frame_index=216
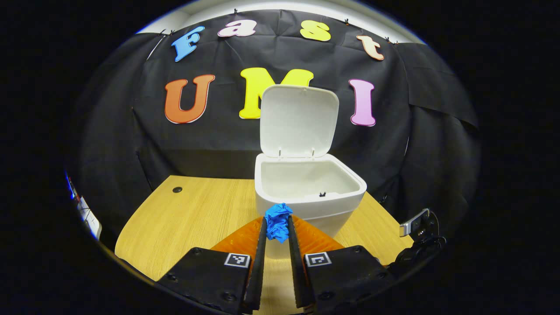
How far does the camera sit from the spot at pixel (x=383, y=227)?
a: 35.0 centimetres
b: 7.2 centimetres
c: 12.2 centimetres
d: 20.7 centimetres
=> a: 35.0 centimetres
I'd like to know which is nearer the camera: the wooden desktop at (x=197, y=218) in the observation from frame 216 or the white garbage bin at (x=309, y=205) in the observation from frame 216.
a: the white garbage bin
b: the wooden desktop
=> a: the white garbage bin
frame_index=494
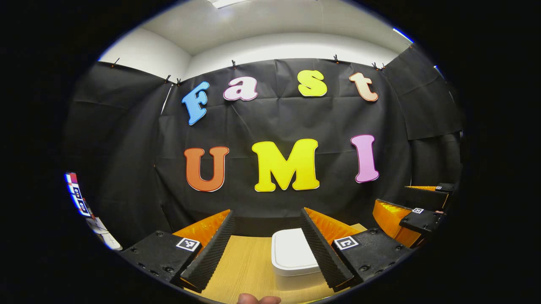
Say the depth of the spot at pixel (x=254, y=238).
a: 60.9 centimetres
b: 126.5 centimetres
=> a: 60.9 centimetres
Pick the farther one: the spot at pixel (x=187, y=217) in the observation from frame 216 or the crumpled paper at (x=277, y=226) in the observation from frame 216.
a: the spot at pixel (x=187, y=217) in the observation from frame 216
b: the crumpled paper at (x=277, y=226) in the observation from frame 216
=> a: the spot at pixel (x=187, y=217) in the observation from frame 216
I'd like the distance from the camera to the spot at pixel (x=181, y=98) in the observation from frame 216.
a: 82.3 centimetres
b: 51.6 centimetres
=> b: 51.6 centimetres
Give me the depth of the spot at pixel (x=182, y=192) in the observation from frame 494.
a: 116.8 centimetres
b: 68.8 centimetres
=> b: 68.8 centimetres
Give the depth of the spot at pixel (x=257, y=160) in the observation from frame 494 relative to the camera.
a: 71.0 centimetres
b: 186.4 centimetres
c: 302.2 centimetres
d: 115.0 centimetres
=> a: 71.0 centimetres
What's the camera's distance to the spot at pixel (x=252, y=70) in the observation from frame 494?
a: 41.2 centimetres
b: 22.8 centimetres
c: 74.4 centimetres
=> c: 74.4 centimetres
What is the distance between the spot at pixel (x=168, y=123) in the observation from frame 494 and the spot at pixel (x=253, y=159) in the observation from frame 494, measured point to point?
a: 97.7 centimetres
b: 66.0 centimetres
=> b: 66.0 centimetres
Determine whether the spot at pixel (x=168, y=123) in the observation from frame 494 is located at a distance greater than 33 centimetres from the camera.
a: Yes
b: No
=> a: Yes
